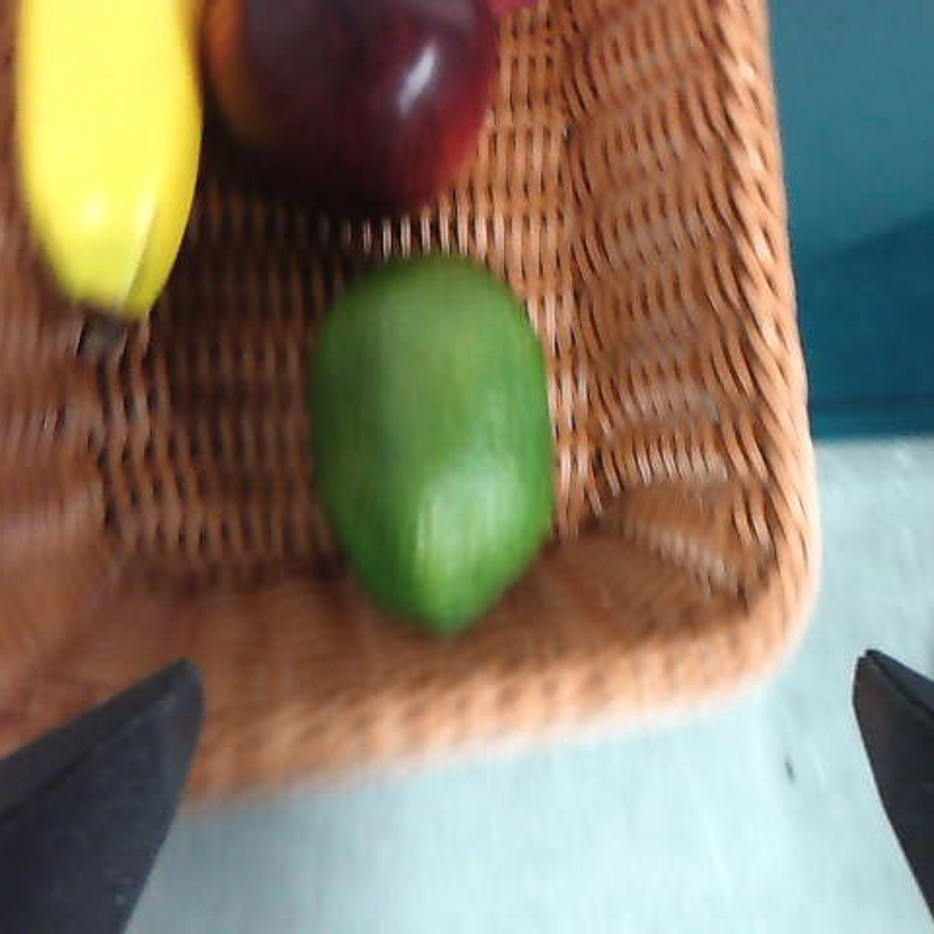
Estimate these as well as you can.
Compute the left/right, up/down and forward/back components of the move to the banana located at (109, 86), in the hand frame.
About 9.0 cm to the left, 8.1 cm up and 9.7 cm forward.
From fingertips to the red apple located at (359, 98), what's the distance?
Estimated at 12.8 cm.
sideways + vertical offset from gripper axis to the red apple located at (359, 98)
In the gripper's frame, pointing the fingers straight at the red apple located at (359, 98) calls for a shift of 3.7 cm to the left and 7.8 cm up.
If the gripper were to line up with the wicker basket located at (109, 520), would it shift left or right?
Going by the photo, left.
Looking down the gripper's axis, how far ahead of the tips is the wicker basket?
Still 9.8 cm.
